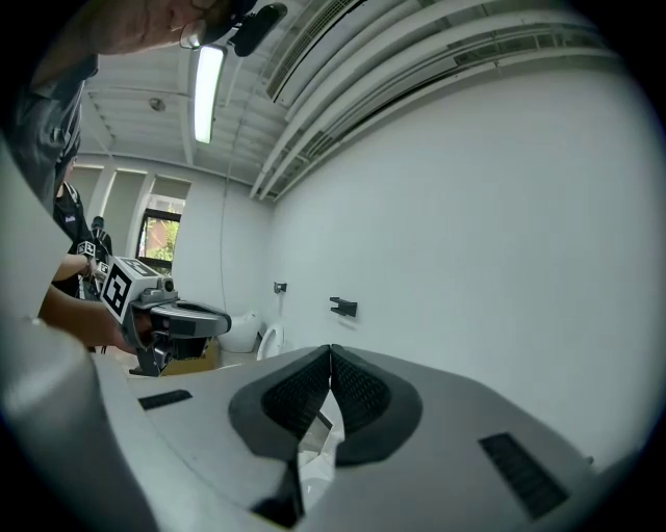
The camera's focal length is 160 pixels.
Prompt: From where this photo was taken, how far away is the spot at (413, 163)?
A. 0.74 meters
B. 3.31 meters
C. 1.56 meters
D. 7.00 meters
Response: A

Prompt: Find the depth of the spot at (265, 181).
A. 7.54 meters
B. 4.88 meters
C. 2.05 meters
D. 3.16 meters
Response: C

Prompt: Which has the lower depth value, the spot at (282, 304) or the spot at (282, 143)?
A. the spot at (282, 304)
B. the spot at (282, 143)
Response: B

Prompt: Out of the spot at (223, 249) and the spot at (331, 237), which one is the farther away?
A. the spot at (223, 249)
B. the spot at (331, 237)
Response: A

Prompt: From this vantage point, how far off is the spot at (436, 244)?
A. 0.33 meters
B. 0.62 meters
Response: B

